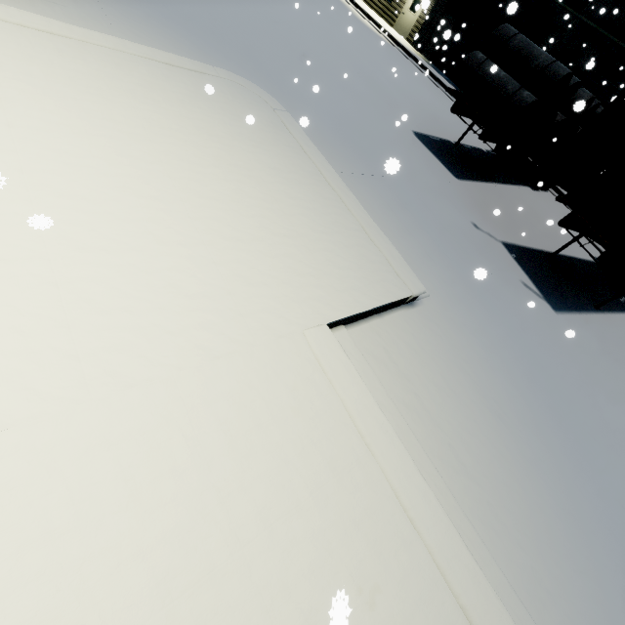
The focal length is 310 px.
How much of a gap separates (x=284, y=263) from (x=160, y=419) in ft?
6.72

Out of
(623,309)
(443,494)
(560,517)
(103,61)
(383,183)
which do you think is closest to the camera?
(443,494)

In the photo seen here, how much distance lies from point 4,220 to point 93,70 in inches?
113

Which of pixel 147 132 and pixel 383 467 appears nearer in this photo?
pixel 383 467

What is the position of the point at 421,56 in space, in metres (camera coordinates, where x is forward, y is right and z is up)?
(20.11, 7.01, 16.50)

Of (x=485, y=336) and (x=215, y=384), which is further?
(x=485, y=336)

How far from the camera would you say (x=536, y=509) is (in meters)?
3.53

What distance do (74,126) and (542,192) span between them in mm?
17025

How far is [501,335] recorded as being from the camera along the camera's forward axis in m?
5.35

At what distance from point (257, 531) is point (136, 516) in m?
0.74

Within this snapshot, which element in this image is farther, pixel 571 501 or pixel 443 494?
pixel 571 501

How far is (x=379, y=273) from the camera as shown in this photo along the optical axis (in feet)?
14.0

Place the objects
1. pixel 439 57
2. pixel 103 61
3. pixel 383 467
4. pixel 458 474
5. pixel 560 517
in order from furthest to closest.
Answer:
pixel 439 57
pixel 103 61
pixel 560 517
pixel 458 474
pixel 383 467

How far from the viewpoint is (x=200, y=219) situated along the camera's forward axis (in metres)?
3.37

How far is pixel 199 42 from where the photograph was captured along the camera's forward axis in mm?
6645

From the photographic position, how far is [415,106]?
12.3 metres

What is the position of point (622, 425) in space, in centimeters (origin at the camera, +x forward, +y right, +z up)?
(548, 544, -198)

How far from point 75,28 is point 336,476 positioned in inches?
255

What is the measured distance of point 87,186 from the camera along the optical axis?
295 centimetres

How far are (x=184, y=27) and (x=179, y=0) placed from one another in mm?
1607

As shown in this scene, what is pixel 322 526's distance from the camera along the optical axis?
2.21m

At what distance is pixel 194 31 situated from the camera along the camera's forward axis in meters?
6.85

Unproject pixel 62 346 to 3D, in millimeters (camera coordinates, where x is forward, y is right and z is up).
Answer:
(2123, -1695, -229)
